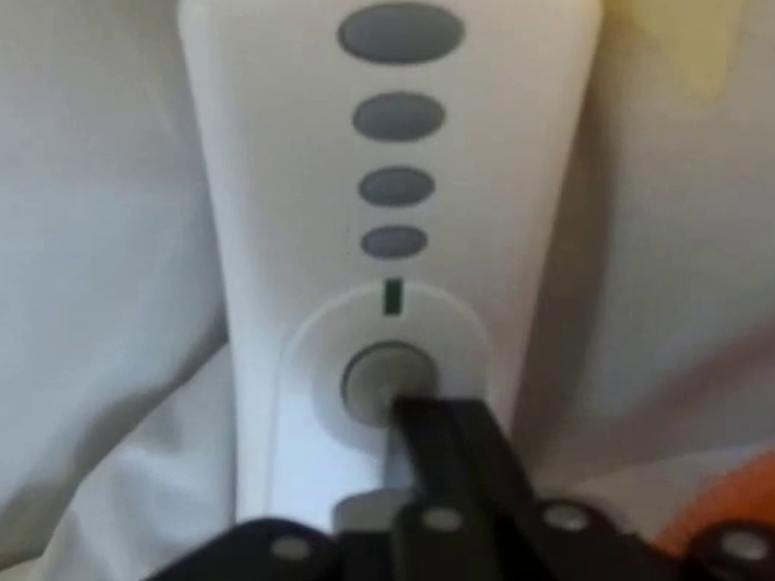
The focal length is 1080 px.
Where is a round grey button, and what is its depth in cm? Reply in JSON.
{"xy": [381, 378], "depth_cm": 16.3}
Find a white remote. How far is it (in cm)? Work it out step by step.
Pixel: (278, 166)
Edges: (218, 243), (557, 203)
Apparent span = √((557 - 218)² + (243 - 203)²) = 341 px
Real span ≈ 4.8 cm
Distance from the camera = focal length · real span / apparent span = 1080 · 4.8 / 341 = 15.2 cm
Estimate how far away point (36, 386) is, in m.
0.193
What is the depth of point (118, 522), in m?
0.195
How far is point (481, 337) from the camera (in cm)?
15.9
